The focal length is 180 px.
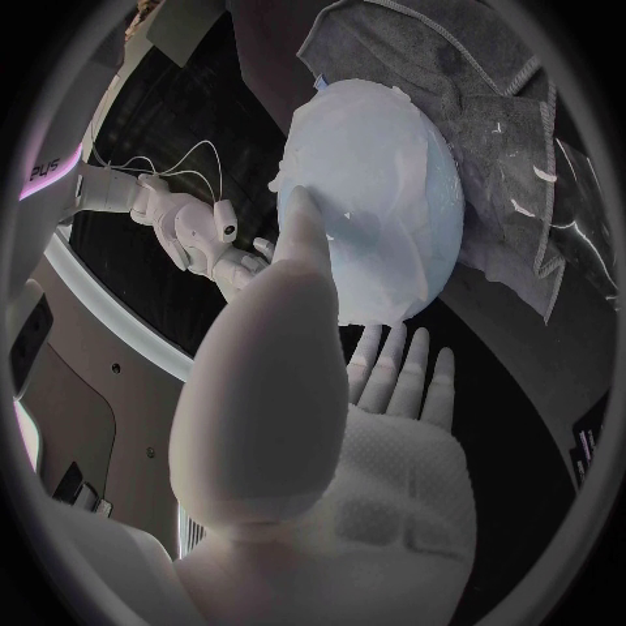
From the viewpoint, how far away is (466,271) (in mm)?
196

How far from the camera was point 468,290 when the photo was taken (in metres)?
0.20

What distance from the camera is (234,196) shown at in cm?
82.0
